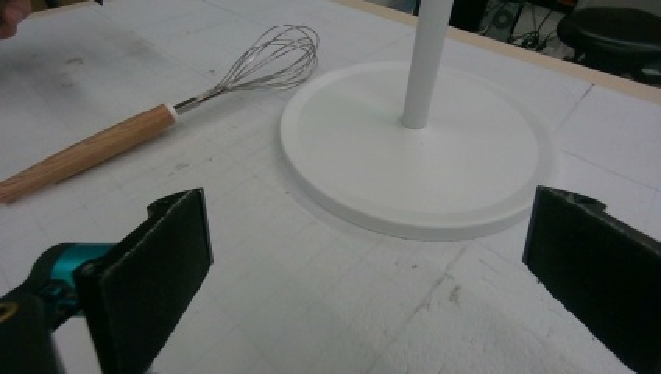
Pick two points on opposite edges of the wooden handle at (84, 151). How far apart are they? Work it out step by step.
Actual span ≈ 1.8 cm
Edges: (79, 141), (91, 165)
Span in pixels = √((91 - 79)² + (165 - 141)²) = 27 px
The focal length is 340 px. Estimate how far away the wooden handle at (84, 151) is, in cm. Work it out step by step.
Depth = focal length × actual span / span in pixels = 340 × 1.8 / 27 = 22.7 cm
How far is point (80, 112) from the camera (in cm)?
29.3
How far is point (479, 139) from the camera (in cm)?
24.8
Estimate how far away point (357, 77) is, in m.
0.31
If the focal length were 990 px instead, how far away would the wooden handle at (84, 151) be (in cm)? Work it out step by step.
Depth = focal length × actual span / span in pixels = 990 × 1.8 / 27 = 66.0 cm
